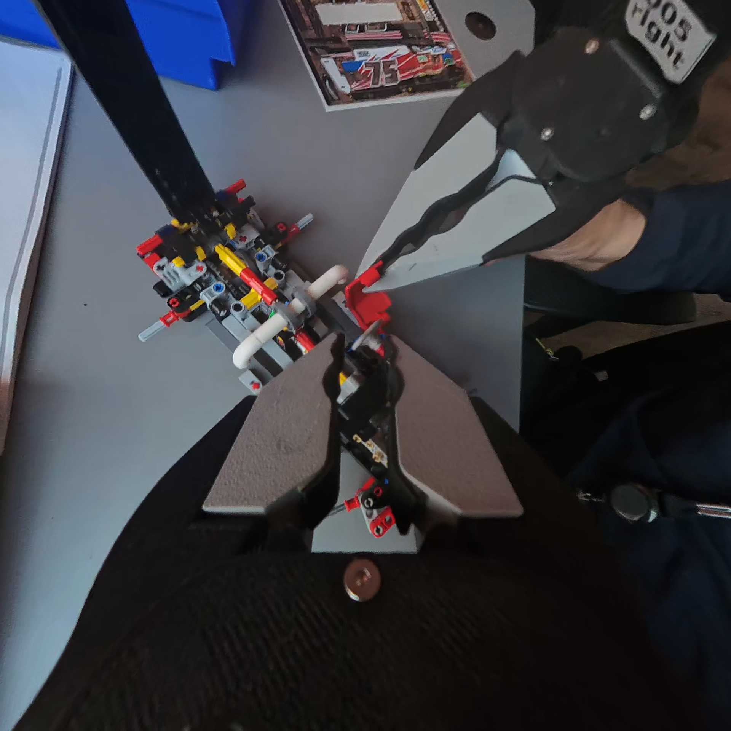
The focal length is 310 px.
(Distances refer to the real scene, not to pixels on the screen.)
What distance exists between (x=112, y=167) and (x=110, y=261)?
70 mm

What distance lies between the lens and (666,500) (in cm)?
20.8

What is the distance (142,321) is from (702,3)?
28.9 centimetres

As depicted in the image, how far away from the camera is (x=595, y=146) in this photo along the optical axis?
14.3 cm

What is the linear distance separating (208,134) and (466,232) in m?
0.213

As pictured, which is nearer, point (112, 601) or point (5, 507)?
point (112, 601)

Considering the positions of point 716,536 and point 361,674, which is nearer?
point 361,674

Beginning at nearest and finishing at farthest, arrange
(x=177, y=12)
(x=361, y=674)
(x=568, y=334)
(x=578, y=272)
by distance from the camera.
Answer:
(x=361, y=674) → (x=177, y=12) → (x=578, y=272) → (x=568, y=334)

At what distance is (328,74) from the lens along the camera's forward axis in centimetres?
26.4

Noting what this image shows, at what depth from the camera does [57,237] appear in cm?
19.5

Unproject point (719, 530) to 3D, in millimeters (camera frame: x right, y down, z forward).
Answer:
(219, 102, 189)

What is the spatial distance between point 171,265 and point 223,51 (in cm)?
15.7

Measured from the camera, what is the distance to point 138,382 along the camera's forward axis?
19.0 centimetres

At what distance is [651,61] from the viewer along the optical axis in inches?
5.37

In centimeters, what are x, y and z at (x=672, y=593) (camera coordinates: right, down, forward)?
(19.8, 14.7, 19.8)

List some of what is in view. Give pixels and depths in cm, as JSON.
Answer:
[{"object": "blue bin", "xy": [178, 35], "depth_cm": 20.2}, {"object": "grey table", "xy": [99, 375], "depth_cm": 18.5}, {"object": "printed sheet", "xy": [379, 51], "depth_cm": 28.2}, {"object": "long black strip", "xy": [130, 118], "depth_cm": 11.8}]

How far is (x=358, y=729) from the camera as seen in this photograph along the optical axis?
37mm

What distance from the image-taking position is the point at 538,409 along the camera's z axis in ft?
1.117
